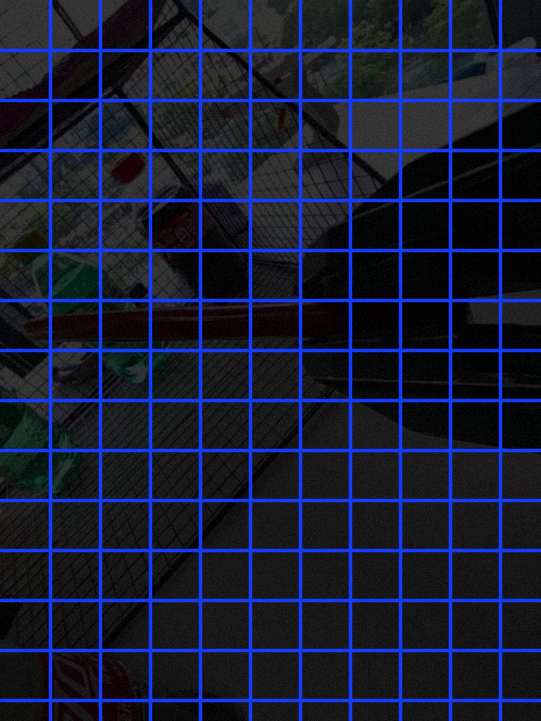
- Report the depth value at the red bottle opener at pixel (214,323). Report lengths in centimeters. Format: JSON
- {"estimate_cm": 8.8}
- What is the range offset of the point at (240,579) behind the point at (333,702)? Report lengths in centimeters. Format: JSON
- {"estimate_cm": 5.9}
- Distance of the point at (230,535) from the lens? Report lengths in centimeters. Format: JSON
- {"estimate_cm": 24.4}
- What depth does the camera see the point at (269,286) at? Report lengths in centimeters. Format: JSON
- {"estimate_cm": 41.3}
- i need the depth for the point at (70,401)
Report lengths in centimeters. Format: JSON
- {"estimate_cm": 48.2}
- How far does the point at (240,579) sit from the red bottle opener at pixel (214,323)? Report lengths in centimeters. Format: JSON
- {"estimate_cm": 17.3}
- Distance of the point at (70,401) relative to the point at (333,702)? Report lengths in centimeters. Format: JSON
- {"estimate_cm": 40.9}
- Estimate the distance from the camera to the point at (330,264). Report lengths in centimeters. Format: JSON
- {"estimate_cm": 7.7}
